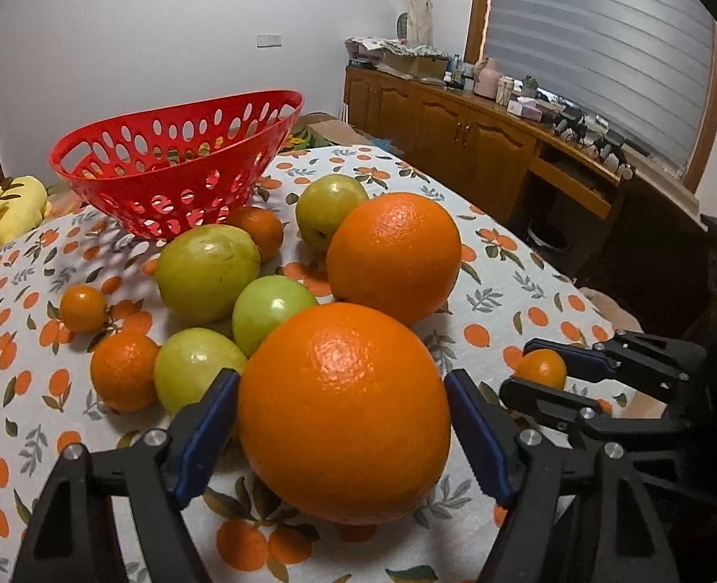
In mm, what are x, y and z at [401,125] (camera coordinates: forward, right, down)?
(1719, 266, -1002)

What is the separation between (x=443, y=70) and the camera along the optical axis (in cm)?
149.8

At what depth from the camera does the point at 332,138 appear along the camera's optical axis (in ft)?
4.057

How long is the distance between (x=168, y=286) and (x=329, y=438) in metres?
0.131

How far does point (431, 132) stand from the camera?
154.2 centimetres

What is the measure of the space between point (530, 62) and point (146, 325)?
6.697 ft

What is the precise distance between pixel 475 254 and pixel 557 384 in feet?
0.557

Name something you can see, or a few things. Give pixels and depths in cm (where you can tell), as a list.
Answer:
- yellow plush toy (7, 214)
- empty red perforated basket (177, 157)
- wooden sideboard (477, 136): 130.8 cm

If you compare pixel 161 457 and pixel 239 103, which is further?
pixel 239 103

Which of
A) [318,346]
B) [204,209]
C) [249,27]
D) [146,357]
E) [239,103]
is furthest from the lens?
[249,27]

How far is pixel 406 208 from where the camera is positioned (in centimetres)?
16.9

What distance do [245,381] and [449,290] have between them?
130 millimetres

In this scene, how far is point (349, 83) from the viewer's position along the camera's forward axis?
1975 mm

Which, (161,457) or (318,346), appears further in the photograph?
(318,346)

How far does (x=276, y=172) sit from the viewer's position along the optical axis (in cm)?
35.9

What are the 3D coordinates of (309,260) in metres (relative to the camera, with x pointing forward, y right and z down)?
(0.249, -0.039, -0.024)

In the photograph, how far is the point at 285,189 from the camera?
1.081 ft

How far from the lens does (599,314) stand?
0.812 feet
